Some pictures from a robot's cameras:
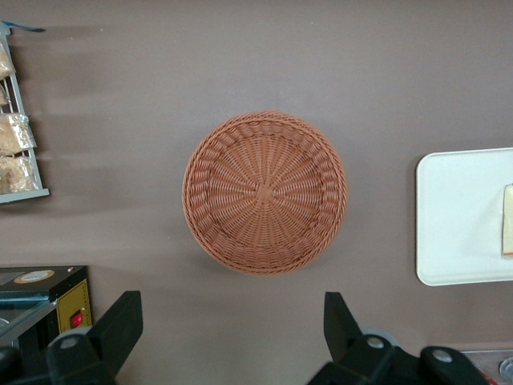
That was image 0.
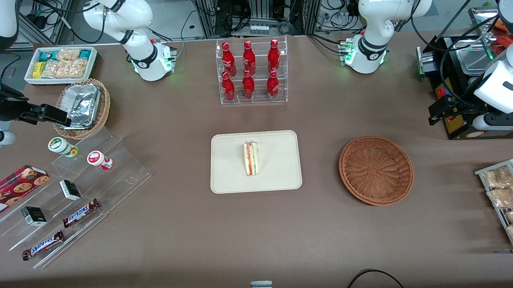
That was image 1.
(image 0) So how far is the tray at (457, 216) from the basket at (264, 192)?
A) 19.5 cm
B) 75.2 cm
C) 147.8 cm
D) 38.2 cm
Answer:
D
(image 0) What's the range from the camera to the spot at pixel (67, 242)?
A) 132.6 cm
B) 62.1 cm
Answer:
B
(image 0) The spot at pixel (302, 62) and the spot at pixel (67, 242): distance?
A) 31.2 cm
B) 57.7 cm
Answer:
B
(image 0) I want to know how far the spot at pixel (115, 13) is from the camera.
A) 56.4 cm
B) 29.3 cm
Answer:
A
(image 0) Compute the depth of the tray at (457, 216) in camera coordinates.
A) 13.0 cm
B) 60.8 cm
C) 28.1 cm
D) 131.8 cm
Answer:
B
